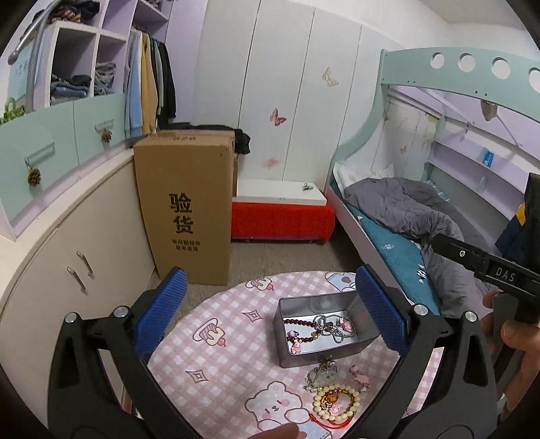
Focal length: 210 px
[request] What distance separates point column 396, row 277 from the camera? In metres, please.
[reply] 0.828 metres from the camera.
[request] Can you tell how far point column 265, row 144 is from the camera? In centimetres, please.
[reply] Its depth is about 151.0 centimetres.
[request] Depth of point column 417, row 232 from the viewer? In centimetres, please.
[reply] Somewhere near 102.4 centimetres.
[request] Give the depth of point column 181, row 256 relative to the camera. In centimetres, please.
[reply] Close to 103.1 centimetres.
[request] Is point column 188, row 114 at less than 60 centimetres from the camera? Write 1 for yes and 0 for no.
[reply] 0
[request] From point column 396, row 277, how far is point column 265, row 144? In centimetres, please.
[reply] Best guess: 123.2 centimetres.
